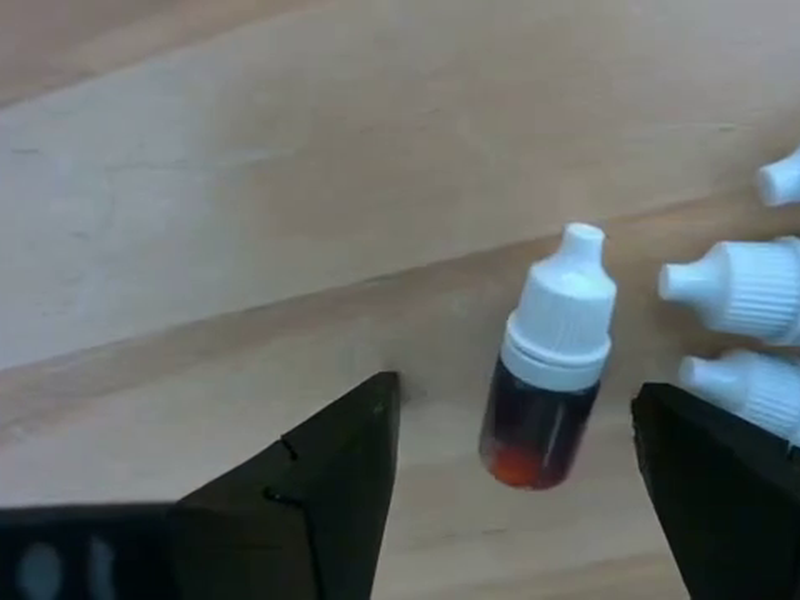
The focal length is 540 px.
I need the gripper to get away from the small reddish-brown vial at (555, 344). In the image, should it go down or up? Down
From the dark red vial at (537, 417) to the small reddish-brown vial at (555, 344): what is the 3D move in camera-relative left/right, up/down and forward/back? 0.2 centimetres right, then 1.3 centimetres up, then 0.7 centimetres back
